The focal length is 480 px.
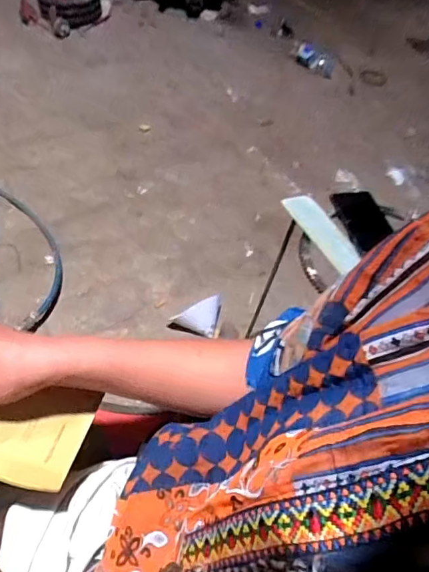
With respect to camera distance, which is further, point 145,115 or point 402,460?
point 145,115

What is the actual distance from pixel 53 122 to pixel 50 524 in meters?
1.32

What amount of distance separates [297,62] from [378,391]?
5.707ft

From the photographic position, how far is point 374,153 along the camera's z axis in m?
1.47

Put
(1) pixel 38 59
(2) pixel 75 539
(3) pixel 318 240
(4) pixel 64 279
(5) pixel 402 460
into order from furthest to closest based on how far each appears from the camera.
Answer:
(1) pixel 38 59, (4) pixel 64 279, (3) pixel 318 240, (2) pixel 75 539, (5) pixel 402 460

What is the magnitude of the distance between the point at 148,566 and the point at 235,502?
0.395 feet

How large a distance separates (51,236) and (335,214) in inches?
29.63

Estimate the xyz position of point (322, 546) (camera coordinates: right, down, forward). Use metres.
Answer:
(0.055, 0.132, 0.235)

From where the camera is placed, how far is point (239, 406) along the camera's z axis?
37.6 centimetres

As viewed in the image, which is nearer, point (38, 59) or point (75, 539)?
point (75, 539)

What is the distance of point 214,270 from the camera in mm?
1222

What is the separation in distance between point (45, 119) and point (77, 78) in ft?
0.95

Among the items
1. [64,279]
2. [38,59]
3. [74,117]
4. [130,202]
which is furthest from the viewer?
[38,59]

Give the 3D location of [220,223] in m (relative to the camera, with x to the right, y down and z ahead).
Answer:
(0.016, -0.169, 1.325)

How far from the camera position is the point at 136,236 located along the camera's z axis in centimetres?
126.6

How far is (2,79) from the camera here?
166.6 centimetres

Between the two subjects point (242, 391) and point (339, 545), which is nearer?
point (339, 545)

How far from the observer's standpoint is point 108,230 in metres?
1.26

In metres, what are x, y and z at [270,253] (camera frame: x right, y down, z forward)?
(0.143, -0.082, 1.244)

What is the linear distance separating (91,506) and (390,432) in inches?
11.78

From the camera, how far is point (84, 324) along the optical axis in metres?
1.08

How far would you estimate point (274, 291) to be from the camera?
1181 mm

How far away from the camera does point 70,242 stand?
47.92 inches
